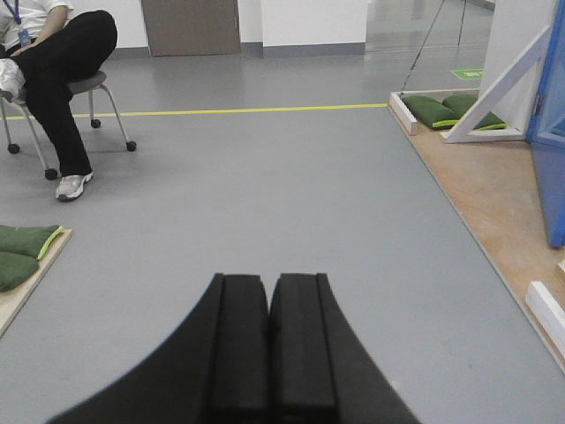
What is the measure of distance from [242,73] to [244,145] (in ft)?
4.91

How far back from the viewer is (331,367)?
9.6cm

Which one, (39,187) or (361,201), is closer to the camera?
(361,201)

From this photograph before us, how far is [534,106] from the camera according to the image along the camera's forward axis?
2.15 metres

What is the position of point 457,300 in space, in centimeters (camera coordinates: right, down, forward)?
(56.2, 33.1, 133.1)

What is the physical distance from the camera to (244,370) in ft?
0.32

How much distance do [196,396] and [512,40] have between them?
2.71 m

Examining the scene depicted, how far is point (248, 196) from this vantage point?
1934 mm

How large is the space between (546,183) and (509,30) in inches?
40.17

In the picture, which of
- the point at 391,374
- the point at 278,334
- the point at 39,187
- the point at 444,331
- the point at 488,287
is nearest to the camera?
the point at 278,334

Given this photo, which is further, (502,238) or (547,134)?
(547,134)

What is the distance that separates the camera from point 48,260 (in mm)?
1592

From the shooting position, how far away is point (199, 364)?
0.09 m

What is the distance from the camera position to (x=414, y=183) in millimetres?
1969

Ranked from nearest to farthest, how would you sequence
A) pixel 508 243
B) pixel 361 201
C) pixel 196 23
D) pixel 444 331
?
pixel 444 331, pixel 508 243, pixel 361 201, pixel 196 23

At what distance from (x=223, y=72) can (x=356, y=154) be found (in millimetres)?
1928

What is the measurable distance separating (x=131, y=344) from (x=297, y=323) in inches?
49.83

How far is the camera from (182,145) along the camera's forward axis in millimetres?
2463

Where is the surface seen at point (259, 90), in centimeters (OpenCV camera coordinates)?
(-10.1, -76.2, 328.6)

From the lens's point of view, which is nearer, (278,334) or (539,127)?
(278,334)

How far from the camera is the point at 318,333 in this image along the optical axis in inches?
4.19

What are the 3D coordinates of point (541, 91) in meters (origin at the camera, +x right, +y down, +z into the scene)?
(1.281, -0.477, 2.093)

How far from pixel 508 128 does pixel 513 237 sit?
99.7 centimetres
